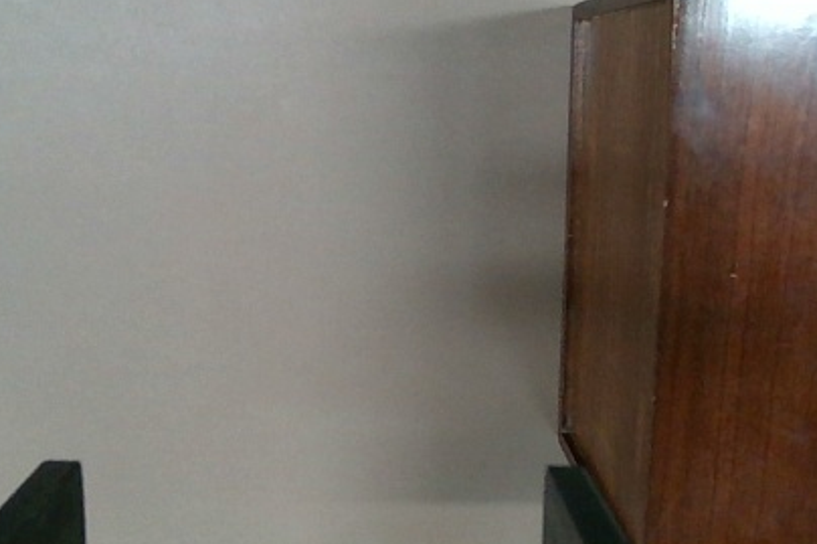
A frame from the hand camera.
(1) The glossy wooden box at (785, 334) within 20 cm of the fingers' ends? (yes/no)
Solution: No
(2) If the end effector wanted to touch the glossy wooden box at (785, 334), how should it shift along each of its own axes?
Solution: 23.1 cm to the right, then 2.3 cm down, then 24.1 cm forward
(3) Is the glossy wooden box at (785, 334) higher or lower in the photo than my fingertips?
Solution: Higher
